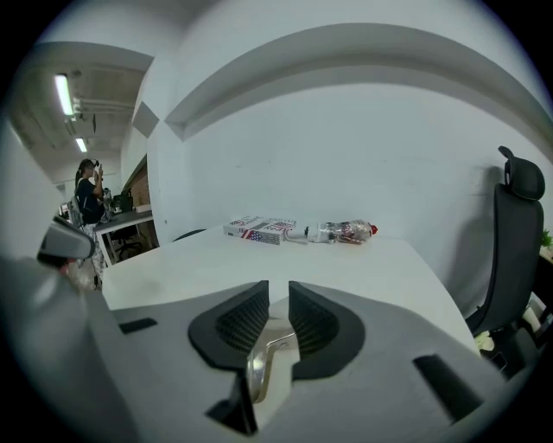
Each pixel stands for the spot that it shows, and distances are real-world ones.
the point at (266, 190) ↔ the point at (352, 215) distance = 364 mm.
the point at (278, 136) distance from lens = 481 mm.
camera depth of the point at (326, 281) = 237 mm.
